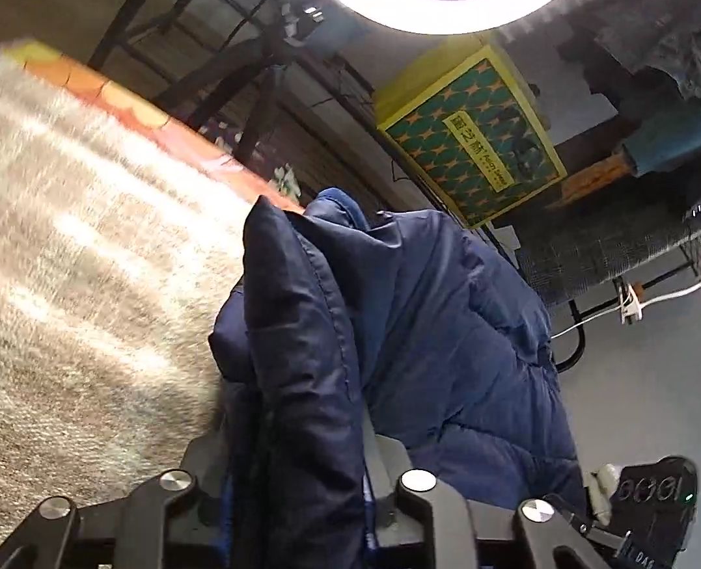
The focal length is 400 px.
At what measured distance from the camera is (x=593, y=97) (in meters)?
0.790

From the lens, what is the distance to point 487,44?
0.580m

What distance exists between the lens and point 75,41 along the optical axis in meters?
0.507

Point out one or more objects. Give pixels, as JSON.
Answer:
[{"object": "navy quilted puffer jacket", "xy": [435, 335]}, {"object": "orange patterned sheet", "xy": [123, 95]}]

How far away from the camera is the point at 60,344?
0.326 ft

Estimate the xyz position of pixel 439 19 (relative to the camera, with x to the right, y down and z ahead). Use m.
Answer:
(0.071, -0.191, 0.242)

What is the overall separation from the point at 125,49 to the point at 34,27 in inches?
7.65

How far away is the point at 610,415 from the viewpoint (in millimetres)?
1281

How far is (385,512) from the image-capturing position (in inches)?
2.78

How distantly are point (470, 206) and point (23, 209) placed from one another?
2.641 feet

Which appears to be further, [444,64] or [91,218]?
[444,64]

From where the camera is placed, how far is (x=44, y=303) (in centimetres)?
10.0

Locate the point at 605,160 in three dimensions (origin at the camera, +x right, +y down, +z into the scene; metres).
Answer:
(0.592, -0.286, 0.760)

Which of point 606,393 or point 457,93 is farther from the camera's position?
point 606,393

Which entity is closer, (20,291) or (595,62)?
(20,291)

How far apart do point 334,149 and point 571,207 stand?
58.1cm

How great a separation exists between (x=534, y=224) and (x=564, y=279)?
162 mm

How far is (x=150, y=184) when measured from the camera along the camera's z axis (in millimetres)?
153
